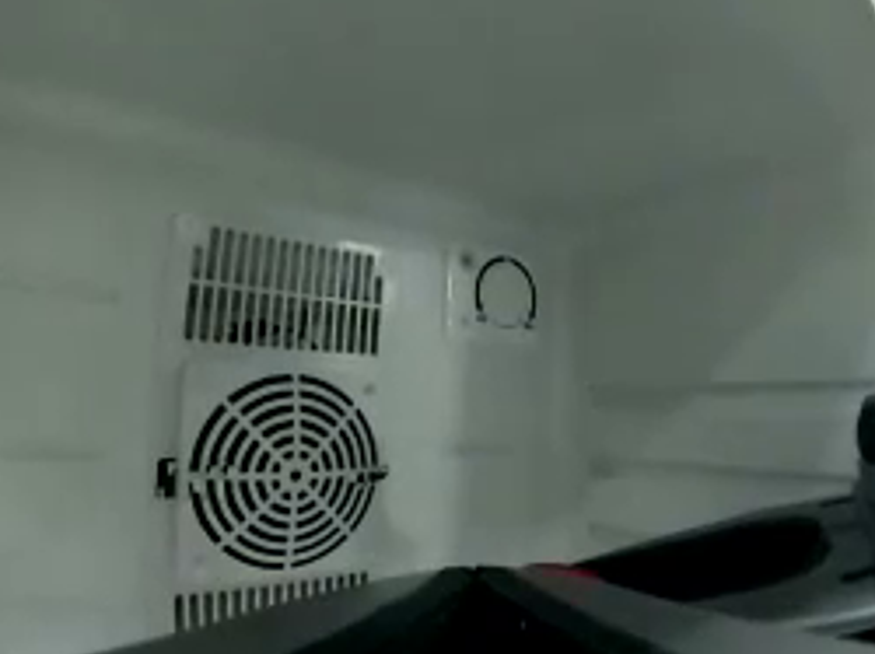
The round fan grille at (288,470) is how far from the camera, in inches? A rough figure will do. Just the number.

8

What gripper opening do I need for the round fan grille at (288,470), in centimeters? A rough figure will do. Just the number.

8

